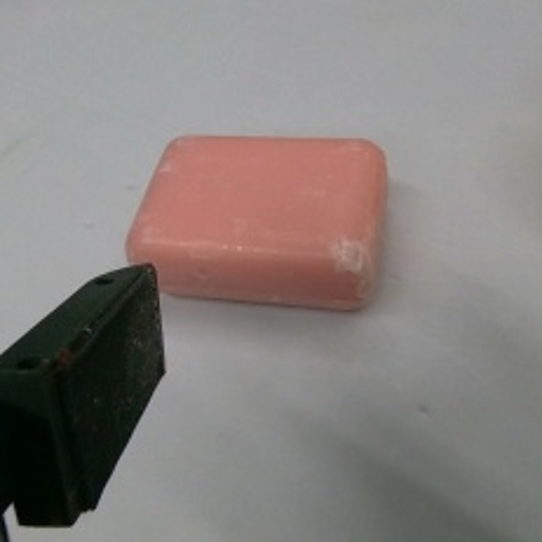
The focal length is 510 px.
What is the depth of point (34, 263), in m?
0.189
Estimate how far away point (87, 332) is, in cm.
7.1
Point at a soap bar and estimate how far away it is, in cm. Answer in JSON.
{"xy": [261, 221], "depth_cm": 14.9}
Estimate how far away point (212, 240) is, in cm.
14.8
